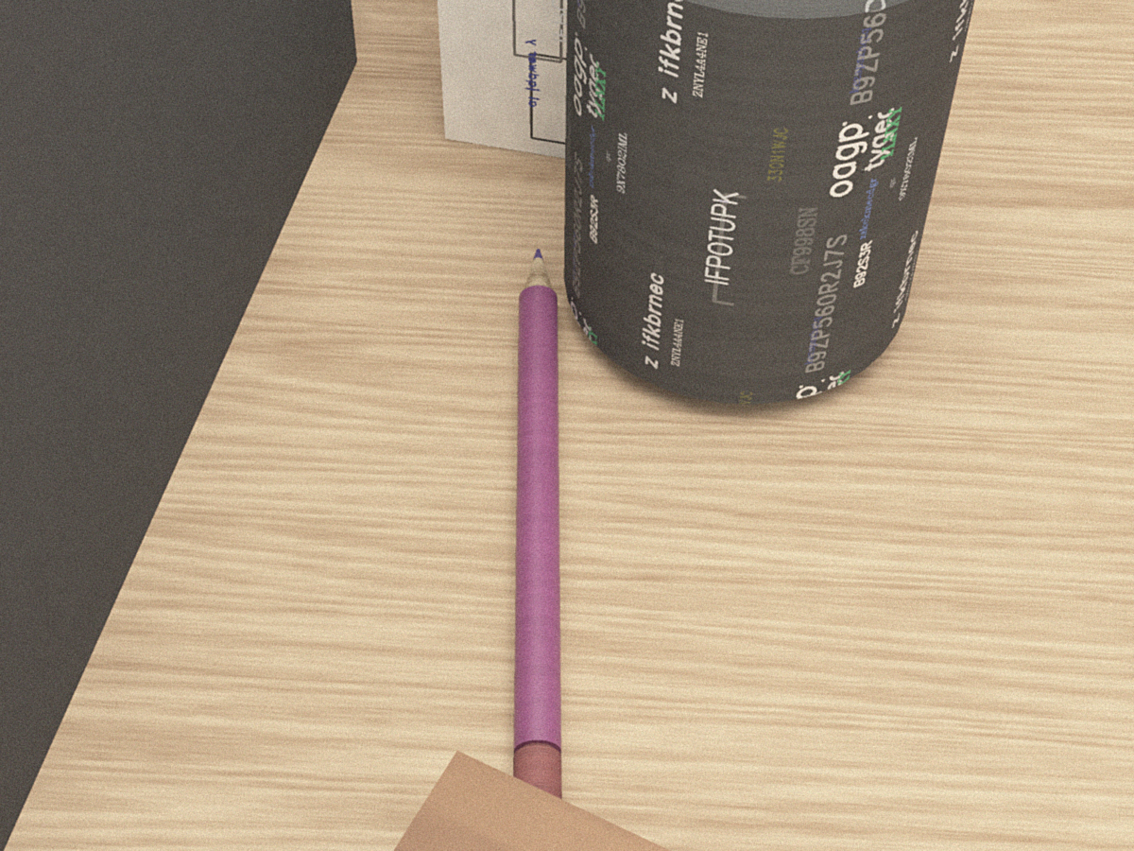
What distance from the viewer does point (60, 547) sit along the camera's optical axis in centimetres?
28.3

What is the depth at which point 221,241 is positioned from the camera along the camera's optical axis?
0.34 meters

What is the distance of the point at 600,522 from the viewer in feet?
1.06

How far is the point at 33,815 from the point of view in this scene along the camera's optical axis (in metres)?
0.28

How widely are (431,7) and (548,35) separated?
0.07m

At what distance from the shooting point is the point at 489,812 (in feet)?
0.78

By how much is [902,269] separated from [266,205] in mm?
128

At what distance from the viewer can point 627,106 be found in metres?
0.29

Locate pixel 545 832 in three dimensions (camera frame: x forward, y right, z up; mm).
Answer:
(235, -3, -54)

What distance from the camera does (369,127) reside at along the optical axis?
39.3cm

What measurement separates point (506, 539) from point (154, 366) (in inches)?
2.73

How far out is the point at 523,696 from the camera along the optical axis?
0.29m

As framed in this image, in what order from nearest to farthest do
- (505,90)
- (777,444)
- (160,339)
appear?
1. (160,339)
2. (777,444)
3. (505,90)

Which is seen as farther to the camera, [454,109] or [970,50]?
[970,50]

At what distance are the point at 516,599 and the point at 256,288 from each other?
0.318 feet

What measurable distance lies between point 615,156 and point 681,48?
3.1 cm

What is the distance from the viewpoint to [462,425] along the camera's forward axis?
337 mm

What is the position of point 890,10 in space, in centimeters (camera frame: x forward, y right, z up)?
(26.9, 4.9, 6.3)

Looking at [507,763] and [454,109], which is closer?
[507,763]

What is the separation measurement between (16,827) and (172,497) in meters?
0.07

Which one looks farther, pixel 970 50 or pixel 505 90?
pixel 970 50

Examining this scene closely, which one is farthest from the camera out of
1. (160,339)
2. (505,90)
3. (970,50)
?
(970,50)

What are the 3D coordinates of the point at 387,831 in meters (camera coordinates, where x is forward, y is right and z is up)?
(0.282, -0.029, -0.065)
